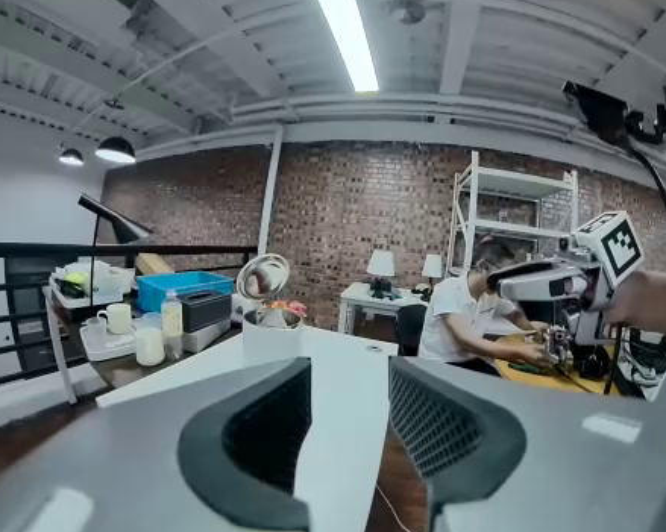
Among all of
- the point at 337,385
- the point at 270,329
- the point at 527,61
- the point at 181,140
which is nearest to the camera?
the point at 270,329

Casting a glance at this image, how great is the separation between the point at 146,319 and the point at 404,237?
2.260m

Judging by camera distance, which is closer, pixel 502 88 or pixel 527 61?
pixel 527 61

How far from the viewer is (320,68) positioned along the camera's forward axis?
6.483 feet

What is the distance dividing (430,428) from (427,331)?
1.325 m

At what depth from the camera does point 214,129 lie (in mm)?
3132

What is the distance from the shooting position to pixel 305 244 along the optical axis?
8.849 feet

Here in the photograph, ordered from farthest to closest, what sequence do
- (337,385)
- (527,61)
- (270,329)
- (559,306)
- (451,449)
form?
1. (527,61)
2. (337,385)
3. (270,329)
4. (559,306)
5. (451,449)

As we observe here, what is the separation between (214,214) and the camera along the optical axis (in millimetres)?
3141

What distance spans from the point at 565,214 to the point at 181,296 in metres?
3.399

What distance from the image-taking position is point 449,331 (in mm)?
1095

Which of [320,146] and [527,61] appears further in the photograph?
[320,146]

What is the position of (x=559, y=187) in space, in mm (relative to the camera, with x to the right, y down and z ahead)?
(1932, -647, 1358)

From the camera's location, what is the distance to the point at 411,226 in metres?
2.341

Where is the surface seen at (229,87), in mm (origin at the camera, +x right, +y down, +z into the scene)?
(-1399, -2280, 2367)

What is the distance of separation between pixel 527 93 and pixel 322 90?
2.408 m

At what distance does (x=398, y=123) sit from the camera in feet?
7.376

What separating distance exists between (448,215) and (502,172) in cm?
78.9

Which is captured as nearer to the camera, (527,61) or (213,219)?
(527,61)

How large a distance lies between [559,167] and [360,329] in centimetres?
302.6

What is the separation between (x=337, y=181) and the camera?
2524mm

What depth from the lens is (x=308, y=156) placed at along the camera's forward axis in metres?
2.597

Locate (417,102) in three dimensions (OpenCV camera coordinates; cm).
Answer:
(82.6, -163.7, 185.8)
